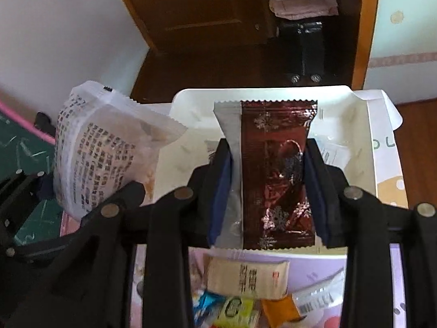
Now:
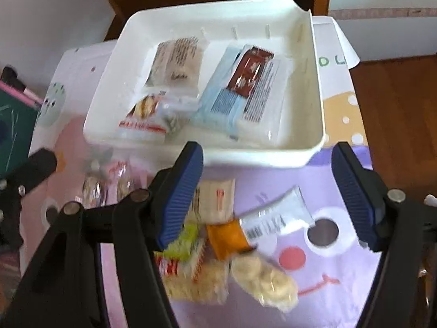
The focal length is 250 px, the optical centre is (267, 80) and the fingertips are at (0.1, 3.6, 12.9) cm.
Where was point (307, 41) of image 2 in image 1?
[361, 128]
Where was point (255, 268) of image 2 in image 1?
out of view
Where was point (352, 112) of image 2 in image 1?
[400, 197]
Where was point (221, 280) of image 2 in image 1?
out of view
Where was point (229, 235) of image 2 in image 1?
[283, 308]
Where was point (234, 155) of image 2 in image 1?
[283, 254]
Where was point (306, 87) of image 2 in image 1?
[360, 175]
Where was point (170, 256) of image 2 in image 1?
out of view
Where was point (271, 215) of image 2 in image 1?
[322, 293]
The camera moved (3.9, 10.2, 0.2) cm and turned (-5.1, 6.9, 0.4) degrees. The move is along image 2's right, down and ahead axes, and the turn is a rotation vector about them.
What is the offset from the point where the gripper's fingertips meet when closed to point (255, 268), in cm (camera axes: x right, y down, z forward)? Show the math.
Same point in image 1: out of view, so can't triangulate
Depth by eye ≈ 20.6 cm
Right of the camera ≈ -1.2 cm
Down from the camera ≈ 19.5 cm
Offset = (right, down, depth) − fingertips = (-1.2, 19.5, 20.6) − (0.1, 3.6, 12.9) = (-1.3, 15.9, 7.7) cm
Would closing now pinch that exact spot? no
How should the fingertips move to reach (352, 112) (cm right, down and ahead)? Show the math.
Same point in image 1: (400, 197)
Lens distortion: too large to triangulate
Depth by eye ≈ 35.1 cm
Right of the camera ≈ 12.6 cm
Down from the camera ≈ 4.8 cm
Offset = (right, down, depth) − fingertips = (12.6, 4.8, 35.1) − (0.1, 3.6, 12.9) = (12.5, 1.2, 22.2) cm
Would closing now pinch that exact spot? no
